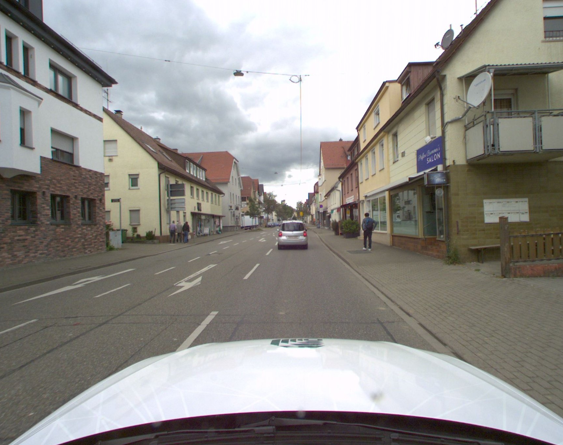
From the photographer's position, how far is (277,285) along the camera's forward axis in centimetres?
752

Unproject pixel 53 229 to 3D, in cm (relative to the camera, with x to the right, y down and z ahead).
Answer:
(-956, 29, 1370)

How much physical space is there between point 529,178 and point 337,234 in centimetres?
2076

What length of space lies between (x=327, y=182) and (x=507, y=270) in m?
45.7

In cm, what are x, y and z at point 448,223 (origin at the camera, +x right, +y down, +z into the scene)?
(519, 3, 967)

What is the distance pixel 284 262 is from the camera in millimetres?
11925

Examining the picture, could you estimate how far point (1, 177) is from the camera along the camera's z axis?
11.4 m

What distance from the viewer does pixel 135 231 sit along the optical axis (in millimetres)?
24759

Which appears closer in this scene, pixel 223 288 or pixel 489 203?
pixel 223 288

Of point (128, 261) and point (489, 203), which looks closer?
point (489, 203)

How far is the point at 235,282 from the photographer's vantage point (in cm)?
815

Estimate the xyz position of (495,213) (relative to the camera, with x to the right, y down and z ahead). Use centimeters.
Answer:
(645, -28, 936)

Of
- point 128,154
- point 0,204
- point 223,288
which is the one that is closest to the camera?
point 223,288

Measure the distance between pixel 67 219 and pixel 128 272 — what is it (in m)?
6.39

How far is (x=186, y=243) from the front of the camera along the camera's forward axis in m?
25.0

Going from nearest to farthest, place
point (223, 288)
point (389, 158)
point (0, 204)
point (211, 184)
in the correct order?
point (223, 288) → point (0, 204) → point (389, 158) → point (211, 184)

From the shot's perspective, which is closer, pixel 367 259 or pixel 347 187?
pixel 367 259

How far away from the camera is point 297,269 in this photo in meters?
9.97

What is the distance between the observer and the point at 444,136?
9645 mm

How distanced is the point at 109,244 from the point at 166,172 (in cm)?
997

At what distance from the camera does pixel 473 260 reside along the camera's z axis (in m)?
9.39

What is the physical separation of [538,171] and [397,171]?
5.78 metres

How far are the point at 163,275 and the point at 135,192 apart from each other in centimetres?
1702
